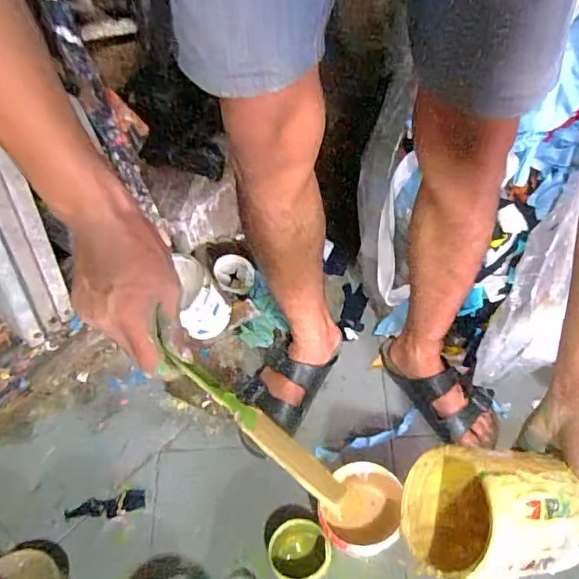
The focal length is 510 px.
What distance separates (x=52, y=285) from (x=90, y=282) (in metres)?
0.484

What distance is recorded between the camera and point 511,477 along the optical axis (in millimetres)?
334

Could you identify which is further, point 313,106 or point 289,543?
point 289,543

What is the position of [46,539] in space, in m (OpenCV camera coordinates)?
(-0.374, 0.392, 0.792)

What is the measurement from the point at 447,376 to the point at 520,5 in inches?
21.10

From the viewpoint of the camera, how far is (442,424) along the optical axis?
0.852m

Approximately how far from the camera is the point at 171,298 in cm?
44.5

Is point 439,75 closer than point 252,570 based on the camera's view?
Yes

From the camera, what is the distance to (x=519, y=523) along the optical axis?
31.4cm

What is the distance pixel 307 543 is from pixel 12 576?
1.410ft

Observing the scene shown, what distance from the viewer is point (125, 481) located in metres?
0.851

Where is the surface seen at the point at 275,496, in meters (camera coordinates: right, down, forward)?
(-0.023, 0.350, 0.819)

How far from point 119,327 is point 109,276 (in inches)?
1.59

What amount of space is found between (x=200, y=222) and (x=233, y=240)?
12.6cm

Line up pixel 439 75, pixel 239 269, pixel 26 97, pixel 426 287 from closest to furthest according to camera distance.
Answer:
pixel 26 97, pixel 439 75, pixel 426 287, pixel 239 269

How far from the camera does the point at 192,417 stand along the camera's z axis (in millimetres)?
924

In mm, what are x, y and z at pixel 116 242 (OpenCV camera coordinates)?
(-127, -29, 426)

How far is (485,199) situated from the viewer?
0.597m

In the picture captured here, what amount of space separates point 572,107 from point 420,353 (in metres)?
0.408

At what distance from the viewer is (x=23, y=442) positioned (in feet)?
3.032

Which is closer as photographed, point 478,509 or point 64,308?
point 478,509

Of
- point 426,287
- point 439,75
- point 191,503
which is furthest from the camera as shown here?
point 191,503

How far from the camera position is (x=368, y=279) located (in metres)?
0.963
